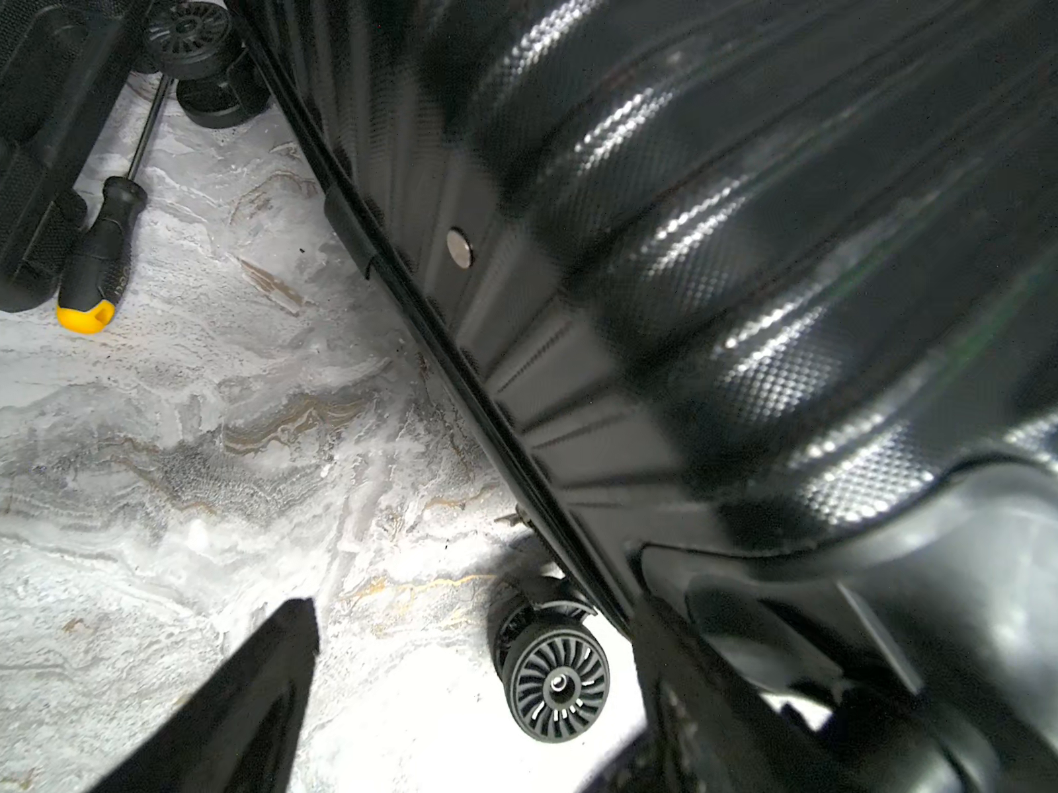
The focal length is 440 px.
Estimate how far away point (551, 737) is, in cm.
21.7
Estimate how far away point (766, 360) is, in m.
0.066
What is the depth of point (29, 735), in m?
0.212
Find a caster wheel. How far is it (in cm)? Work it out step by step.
Position in the image: (556, 675)
Edge pixels: (514, 639), (595, 720)
Size in pixels = sqrt((595 - 514)^2 + (720 - 639)^2) = 115 px
Actual size ≈ 5.5 cm
Distance from the camera = focal length * actual size / size in pixels = 440 * 5.5 / 115 = 21.0 cm
